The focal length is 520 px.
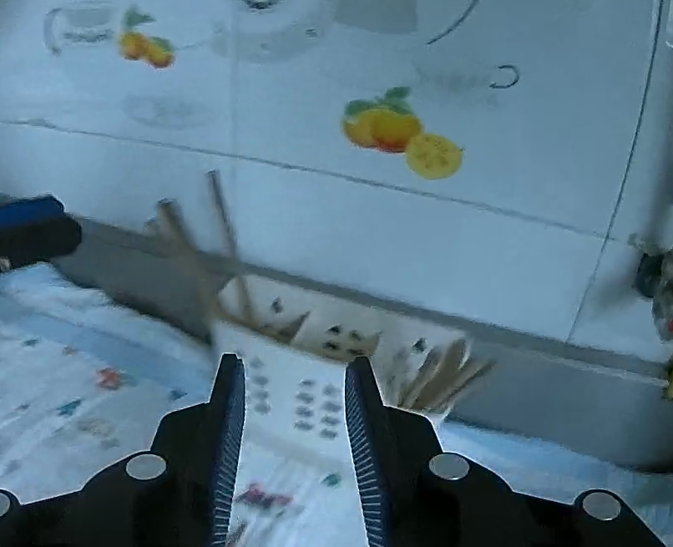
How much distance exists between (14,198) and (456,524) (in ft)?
2.255

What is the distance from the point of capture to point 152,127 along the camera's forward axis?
0.458 metres

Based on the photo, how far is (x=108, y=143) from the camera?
48.5 centimetres

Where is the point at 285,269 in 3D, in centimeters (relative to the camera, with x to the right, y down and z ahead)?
(-4.9, -0.4, 49.2)

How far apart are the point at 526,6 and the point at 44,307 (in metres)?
0.603

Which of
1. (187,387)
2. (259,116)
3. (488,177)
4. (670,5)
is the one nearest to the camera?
(670,5)

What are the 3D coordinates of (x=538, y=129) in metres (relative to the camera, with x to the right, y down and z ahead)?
(0.154, -0.105, 0.354)

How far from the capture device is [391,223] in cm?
43.3

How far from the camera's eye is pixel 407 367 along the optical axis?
40.9cm

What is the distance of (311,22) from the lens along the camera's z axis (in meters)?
0.363

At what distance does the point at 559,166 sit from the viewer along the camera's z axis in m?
0.362

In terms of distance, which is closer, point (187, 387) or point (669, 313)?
point (669, 313)

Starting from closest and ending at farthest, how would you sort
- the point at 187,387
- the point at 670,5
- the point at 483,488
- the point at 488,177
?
the point at 483,488 < the point at 670,5 < the point at 488,177 < the point at 187,387

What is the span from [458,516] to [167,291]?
1.652 ft

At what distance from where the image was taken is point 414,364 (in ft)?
1.338

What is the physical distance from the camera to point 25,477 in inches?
14.71

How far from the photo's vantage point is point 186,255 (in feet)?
1.141

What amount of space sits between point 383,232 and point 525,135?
0.482ft

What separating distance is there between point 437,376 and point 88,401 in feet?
1.106

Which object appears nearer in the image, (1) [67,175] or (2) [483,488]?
(2) [483,488]

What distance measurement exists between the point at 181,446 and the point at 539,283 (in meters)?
0.385

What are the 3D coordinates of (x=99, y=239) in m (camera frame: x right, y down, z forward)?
(-0.264, -0.036, 0.532)

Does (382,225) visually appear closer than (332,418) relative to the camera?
No
